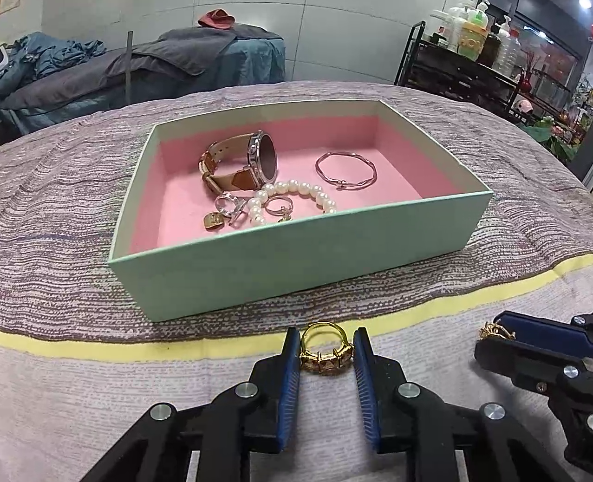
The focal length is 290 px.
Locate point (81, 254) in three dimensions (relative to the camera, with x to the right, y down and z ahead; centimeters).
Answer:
(-15.8, 0.6, 16.5)

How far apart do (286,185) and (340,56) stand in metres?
1.253

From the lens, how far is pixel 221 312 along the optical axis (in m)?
0.141

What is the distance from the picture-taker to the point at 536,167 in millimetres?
330

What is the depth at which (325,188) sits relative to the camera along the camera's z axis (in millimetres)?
214

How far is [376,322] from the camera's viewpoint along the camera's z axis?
0.448 ft

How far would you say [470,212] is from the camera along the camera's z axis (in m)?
0.141

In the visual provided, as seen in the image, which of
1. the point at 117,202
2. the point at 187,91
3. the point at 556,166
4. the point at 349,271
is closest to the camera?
the point at 349,271

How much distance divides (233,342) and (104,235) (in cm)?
13.4

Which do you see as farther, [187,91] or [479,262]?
[187,91]

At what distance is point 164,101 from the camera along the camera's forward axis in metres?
0.374

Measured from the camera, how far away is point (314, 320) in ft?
0.449

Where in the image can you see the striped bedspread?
(71, 195)

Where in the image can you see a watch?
(243,162)

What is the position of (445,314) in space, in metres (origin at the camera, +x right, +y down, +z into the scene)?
(0.080, 0.039, 0.136)

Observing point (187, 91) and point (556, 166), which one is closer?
point (556, 166)

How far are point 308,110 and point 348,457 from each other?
241mm

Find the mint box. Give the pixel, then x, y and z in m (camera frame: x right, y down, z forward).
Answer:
(308, 250), at (0.005, 0.004, 0.127)

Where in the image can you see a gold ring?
(325, 349)

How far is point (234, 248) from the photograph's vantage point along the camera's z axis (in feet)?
0.373

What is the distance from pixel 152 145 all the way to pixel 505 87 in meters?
0.946
